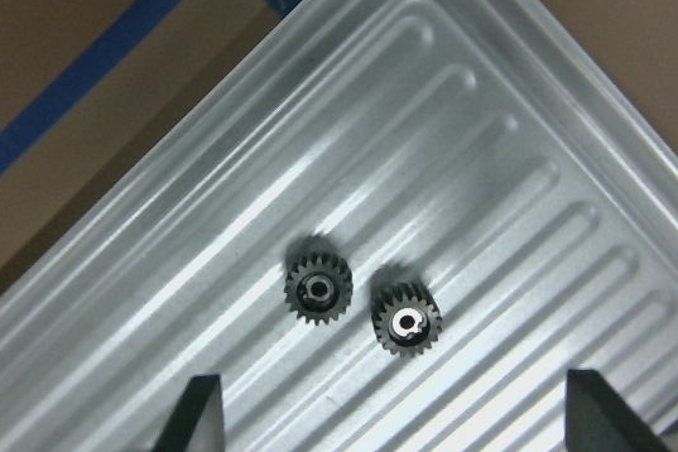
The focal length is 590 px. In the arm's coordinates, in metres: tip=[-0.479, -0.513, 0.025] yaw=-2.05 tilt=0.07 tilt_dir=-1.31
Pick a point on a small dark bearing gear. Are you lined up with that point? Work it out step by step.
Small dark bearing gear: pixel (321, 278)
Going straight down, the gripper lands at: (381, 356)
Gap right in the image: about -0.018 m
Gap up in the image: about 0.029 m
Image right, in the arm's axes = (cos(yaw), sin(yaw)) = (cos(-2.05), sin(-2.05)) = (-0.461, -0.887)
Image up, in the arm's axes = (-sin(yaw), cos(yaw)) = (0.887, -0.461)
Move = gap right * image right + gap up * image up = -0.018 * (-0.461, -0.887) + 0.029 * (0.887, -0.461) = (0.034, 0.003) m
Goal = tip + move = (-0.479, -0.513) + (0.034, 0.003) = (-0.445, -0.510) m
Length of the move = sqrt(0.034^2 + 0.003^2) = 0.034 m
Lined up (within 0.02 m)? 0.034 >= 0.02, so no
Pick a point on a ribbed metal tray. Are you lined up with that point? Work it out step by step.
Ribbed metal tray: pixel (418, 120)
Going straight down, the gripper lands at: (381, 356)
Gap right in the image: about 0.012 m
Gap up in the image: about 0.074 m
Image right, in the arm's axes = (cos(yaw), sin(yaw)) = (cos(-2.05), sin(-2.05)) = (-0.461, -0.887)
Image up, in the arm's axes = (-sin(yaw), cos(yaw)) = (0.887, -0.461)
Move = gap right * image right + gap up * image up = 0.012 * (-0.461, -0.887) + 0.074 * (0.887, -0.461) = (0.060, -0.045) m
Goal = tip + move = (-0.479, -0.513) + (0.060, -0.045) = (-0.419, -0.558) m
Length of the move = sqrt(0.060^2 + (-0.045)^2) = 0.075 m
Lined up (within 0.02 m)? 0.075 >= 0.02, so no
